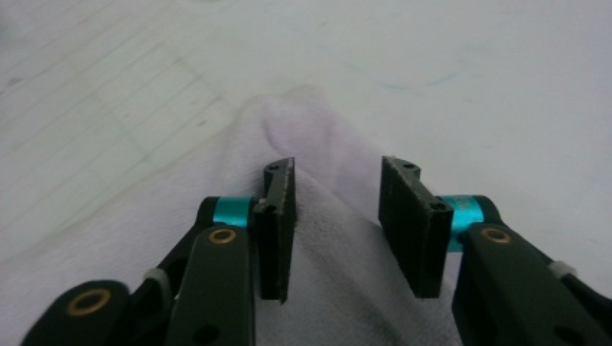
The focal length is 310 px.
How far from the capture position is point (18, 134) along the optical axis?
16.7cm

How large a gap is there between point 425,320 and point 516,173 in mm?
84

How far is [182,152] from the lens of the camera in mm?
154

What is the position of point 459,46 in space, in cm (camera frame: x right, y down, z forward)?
(8.1, -6.6, 16.5)

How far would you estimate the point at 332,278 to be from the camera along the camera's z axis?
9.9 centimetres

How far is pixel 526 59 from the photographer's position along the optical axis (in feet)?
0.52

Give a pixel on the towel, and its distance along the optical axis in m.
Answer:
(339, 281), 0.098 m

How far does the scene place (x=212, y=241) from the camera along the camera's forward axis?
0.07 meters

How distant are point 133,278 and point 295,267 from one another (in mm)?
59

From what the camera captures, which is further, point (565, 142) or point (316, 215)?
point (565, 142)

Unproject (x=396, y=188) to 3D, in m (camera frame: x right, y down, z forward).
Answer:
(0.026, 0.004, 0.090)

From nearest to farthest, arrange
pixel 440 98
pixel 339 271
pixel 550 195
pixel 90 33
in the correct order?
pixel 339 271 < pixel 550 195 < pixel 440 98 < pixel 90 33

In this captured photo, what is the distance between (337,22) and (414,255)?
147 millimetres

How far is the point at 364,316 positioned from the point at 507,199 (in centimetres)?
8.3

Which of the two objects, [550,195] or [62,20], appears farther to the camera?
[62,20]

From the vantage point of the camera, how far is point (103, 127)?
0.539 ft

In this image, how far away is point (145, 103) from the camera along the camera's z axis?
0.552ft

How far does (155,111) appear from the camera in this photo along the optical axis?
0.17 metres
